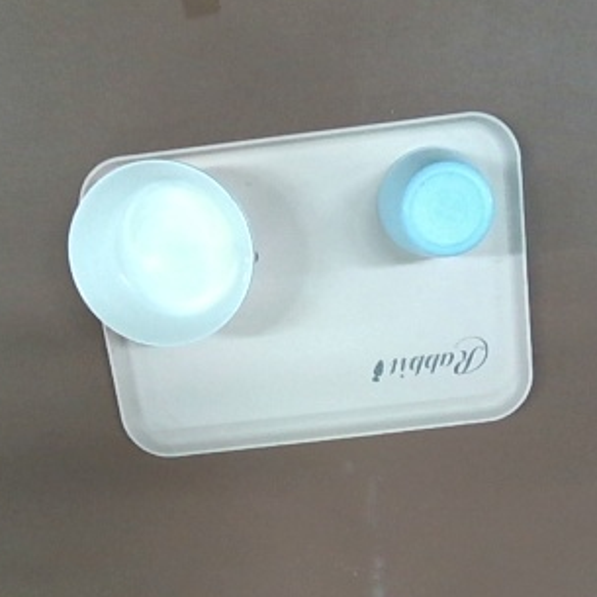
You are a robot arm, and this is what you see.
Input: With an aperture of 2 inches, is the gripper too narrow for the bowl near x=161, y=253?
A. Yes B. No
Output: A.
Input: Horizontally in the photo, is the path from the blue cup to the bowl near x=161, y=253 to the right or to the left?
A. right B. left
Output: B.
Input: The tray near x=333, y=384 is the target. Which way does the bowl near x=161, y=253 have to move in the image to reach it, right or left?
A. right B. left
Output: A.
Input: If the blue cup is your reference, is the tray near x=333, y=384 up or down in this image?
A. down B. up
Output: A.
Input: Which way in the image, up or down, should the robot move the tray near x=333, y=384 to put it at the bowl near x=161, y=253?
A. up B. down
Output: A.
